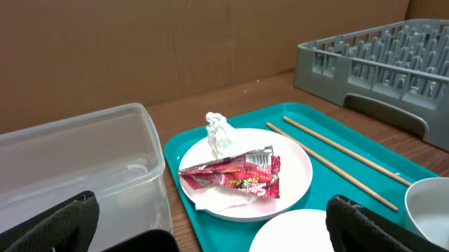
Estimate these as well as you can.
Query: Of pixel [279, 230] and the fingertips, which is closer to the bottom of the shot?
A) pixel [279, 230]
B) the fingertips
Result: A
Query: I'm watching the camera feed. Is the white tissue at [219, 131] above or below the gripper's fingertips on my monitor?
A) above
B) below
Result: A
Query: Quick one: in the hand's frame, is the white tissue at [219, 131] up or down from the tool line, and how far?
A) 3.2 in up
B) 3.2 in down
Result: B
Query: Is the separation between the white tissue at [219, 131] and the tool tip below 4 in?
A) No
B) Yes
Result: A
